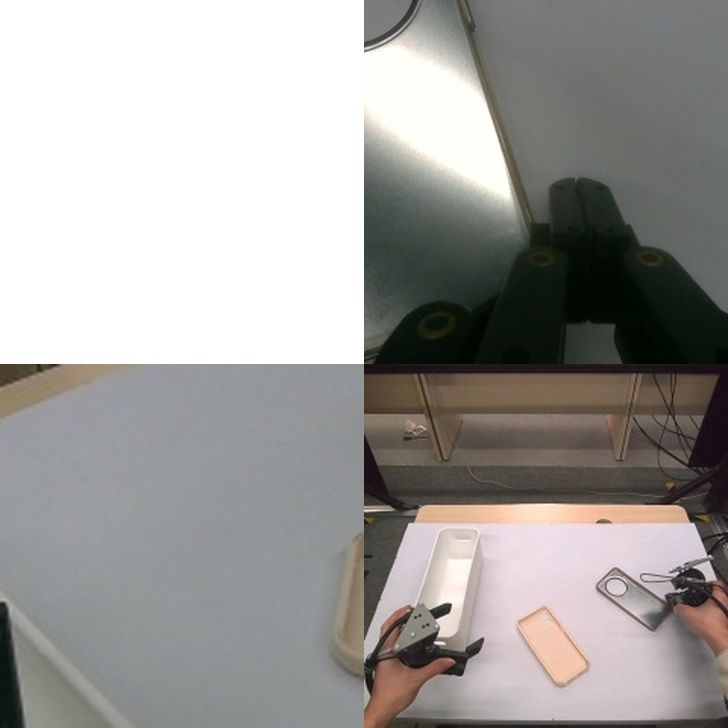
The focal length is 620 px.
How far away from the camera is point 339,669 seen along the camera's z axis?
0.773 feet

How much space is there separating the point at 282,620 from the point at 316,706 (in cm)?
4.7

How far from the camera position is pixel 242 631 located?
0.258m

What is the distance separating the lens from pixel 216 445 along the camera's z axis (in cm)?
38.3

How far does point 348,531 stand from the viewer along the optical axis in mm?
301

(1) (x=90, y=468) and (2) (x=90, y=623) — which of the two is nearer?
(2) (x=90, y=623)

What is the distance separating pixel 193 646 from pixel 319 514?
10.5 cm

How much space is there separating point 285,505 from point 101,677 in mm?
135

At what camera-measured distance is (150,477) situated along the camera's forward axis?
362 millimetres

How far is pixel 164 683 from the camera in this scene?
242 millimetres

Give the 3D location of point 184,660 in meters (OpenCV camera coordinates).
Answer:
(0.002, 0.046, 0.250)

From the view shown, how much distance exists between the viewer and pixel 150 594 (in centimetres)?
28.5

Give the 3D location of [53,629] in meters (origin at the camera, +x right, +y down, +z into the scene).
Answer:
(-0.054, 0.036, 0.275)

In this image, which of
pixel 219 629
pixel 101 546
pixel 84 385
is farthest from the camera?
pixel 84 385

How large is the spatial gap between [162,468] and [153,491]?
2.3cm

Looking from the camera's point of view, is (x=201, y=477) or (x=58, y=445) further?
(x=58, y=445)

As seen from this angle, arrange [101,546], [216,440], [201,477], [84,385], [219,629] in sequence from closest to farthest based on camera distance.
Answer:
[219,629] → [101,546] → [201,477] → [216,440] → [84,385]

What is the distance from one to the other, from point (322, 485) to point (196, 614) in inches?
4.50

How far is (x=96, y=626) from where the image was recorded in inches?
10.73

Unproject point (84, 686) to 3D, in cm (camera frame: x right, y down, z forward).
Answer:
(-1.9, 2.8, 12.6)

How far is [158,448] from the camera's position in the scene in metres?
0.389

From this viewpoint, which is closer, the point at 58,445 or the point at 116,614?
the point at 116,614

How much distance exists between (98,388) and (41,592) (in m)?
0.217
